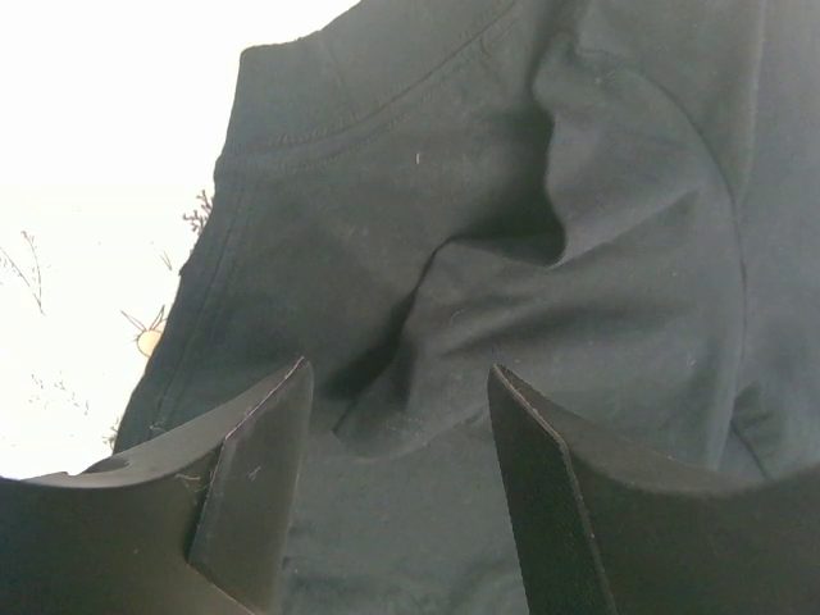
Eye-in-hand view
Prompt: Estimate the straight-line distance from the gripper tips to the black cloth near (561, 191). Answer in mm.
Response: 87

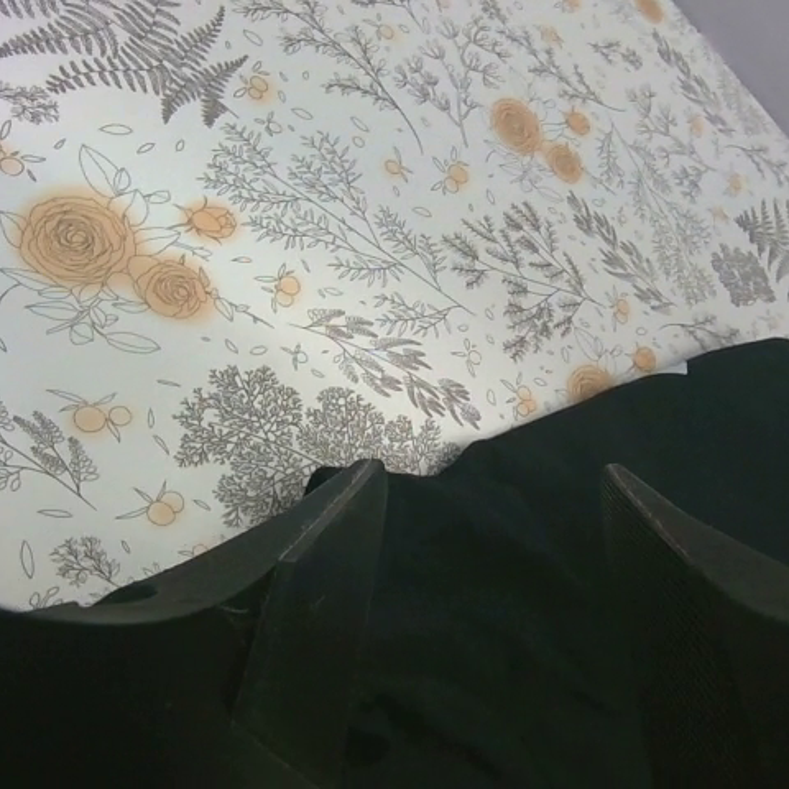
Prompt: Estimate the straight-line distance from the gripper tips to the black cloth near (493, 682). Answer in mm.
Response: 217

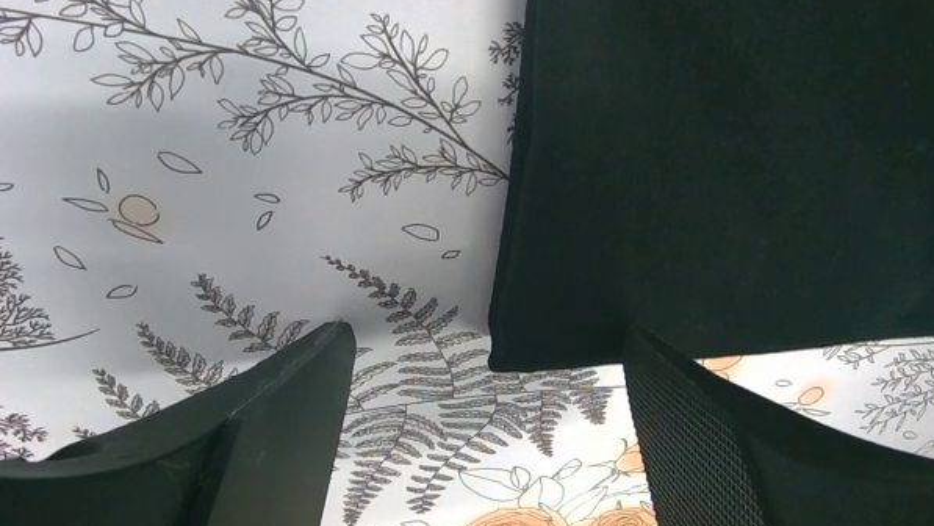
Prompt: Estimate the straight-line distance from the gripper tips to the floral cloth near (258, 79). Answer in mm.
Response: 76

